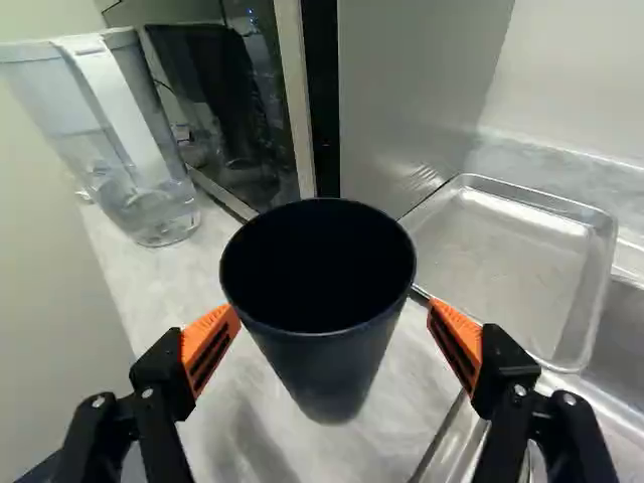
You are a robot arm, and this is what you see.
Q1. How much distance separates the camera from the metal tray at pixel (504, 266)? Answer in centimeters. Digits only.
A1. 31.7

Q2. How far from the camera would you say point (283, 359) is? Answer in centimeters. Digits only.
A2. 9.9

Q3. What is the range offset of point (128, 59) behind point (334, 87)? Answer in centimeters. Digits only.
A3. 8.2

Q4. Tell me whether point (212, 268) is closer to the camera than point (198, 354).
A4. nope

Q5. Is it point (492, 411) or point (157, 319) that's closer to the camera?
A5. point (492, 411)

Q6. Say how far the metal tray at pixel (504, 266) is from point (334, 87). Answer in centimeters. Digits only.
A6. 30.5

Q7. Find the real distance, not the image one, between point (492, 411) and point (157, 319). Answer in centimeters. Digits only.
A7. 32.7

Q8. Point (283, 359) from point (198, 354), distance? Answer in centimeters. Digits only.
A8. 5.8

